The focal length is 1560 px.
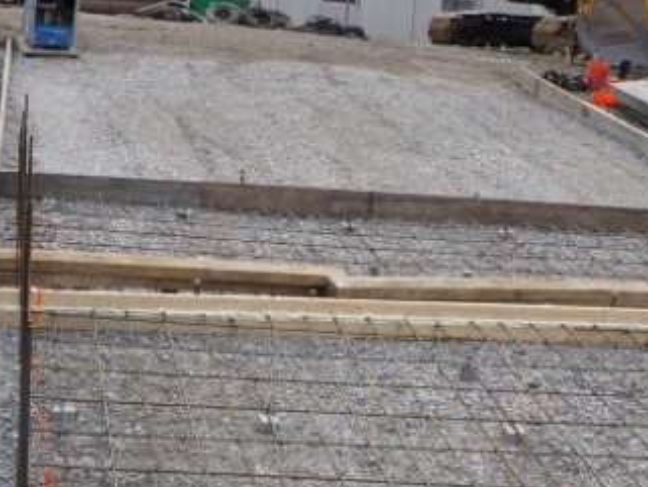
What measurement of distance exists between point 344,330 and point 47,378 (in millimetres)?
1309

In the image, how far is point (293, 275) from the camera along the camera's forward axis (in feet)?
22.4

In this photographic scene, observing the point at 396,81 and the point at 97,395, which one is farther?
the point at 396,81

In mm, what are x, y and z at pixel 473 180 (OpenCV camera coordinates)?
(934, -387, 9833)

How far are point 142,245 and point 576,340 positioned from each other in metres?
2.22

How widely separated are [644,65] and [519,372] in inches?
460

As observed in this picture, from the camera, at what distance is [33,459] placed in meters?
4.82

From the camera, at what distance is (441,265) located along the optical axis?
772 centimetres

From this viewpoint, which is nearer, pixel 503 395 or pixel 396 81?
pixel 503 395

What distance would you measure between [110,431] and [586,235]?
165 inches

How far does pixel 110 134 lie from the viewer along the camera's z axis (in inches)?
397

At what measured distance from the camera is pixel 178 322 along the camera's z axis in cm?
607

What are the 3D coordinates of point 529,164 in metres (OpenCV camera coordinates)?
(1.38, -0.52, 10.53)

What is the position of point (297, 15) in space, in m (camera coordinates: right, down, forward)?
(-0.50, -4.26, 29.67)

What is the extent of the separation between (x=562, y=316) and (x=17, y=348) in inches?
89.2

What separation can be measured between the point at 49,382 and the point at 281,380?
33.3 inches

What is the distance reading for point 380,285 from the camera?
6.71 m

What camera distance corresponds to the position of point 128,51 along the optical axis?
13.7 meters

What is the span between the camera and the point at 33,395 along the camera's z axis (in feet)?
17.3

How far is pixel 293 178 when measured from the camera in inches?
369
